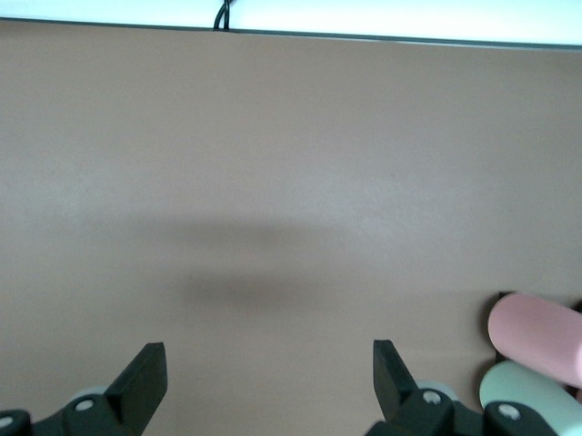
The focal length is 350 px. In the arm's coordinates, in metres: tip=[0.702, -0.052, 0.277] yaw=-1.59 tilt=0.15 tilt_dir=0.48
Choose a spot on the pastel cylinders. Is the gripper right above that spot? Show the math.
Pastel cylinders: pixel (536, 337)
Spot straight below the gripper: (299, 271)
Gap right in the picture ≈ 0.233 m
Gap up in the picture ≈ -0.055 m
Picture right, in the arm's axes = (cos(yaw), sin(yaw)) = (cos(-1.59), sin(-1.59)) = (-0.019, -1.000)
Picture up, in the arm's axes = (-sin(yaw), cos(yaw)) = (1.000, -0.019)
Move = gap right * picture right + gap up * picture up = 0.233 * (-0.019, -1.000) + (-0.055) * (1.000, -0.019) = (-0.059, -0.232) m
Target = tip + move = (0.702, -0.052) + (-0.059, -0.232) = (0.643, -0.284) m
Length of the move = sqrt((-0.059)^2 + (-0.232)^2) = 0.239 m
Lined up (within 0.02 m)? 0.239 >= 0.02, so no
